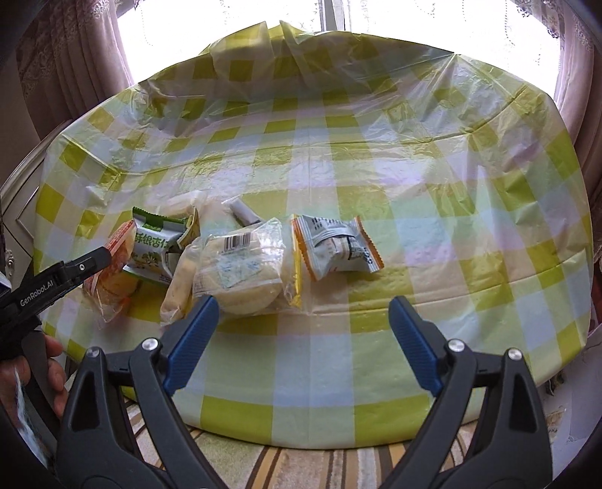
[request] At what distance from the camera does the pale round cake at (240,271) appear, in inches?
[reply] The pale round cake at (240,271) sits 6.2 inches from the camera.
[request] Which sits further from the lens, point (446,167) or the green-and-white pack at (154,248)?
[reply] Measured from the camera, the farther of the green-and-white pack at (154,248) and point (446,167) is point (446,167).
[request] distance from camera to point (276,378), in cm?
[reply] The range from the camera to point (276,378) is 14.3 centimetres.
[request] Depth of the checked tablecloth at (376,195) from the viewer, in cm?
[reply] Relative to the camera, the checked tablecloth at (376,195) sits at a depth of 24.8 centimetres.
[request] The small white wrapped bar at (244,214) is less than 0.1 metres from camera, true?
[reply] No.
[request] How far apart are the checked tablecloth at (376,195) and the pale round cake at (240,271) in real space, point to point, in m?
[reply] A straight line from the checked tablecloth at (376,195) to the pale round cake at (240,271) would be 0.170 metres long.
